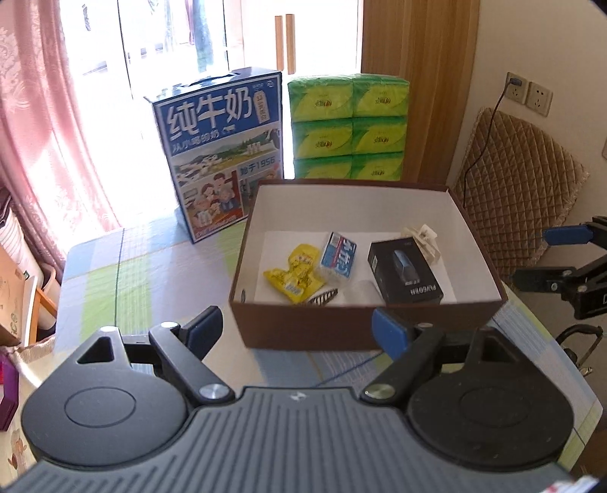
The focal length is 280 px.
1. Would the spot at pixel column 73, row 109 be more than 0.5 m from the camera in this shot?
Yes
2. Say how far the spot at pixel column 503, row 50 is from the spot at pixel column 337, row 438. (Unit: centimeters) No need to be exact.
Straight line: 105 cm.
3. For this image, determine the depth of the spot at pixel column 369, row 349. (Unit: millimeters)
Close to 366 mm.
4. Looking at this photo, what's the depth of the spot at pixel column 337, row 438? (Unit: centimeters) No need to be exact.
Roughly 5 cm.
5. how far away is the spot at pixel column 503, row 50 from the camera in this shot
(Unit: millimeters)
The camera is 559 mm from the spot at pixel column 503, row 50.
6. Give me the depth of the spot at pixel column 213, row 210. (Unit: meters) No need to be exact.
Approximately 0.51 m.
